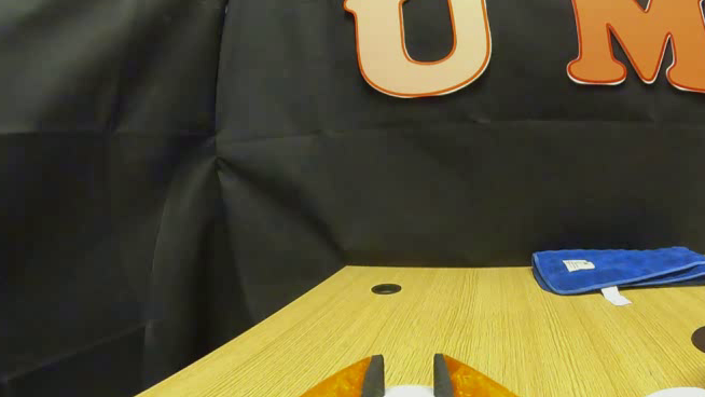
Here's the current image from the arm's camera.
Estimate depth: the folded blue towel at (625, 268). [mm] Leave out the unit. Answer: 462
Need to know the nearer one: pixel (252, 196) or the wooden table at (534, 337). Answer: wooden table at (534, 337)
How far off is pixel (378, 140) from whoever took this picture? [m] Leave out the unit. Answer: 0.689
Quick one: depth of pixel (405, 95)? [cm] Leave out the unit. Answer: 65.1
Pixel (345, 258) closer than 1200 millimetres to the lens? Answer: Yep
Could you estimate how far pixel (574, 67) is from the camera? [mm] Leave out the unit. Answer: 507
